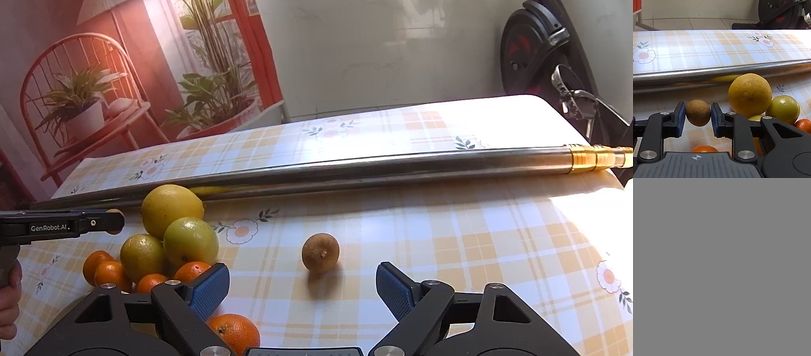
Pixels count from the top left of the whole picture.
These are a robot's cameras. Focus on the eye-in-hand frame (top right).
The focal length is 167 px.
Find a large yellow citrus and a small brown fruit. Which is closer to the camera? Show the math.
Large yellow citrus: pixel (749, 94), depth ≈ 17.6 cm
Small brown fruit: pixel (698, 113), depth ≈ 13.7 cm
Comparison: 13.7 < 17.6
Answer: small brown fruit
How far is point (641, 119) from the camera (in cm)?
18.5
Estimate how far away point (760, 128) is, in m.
0.091
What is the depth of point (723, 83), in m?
0.230
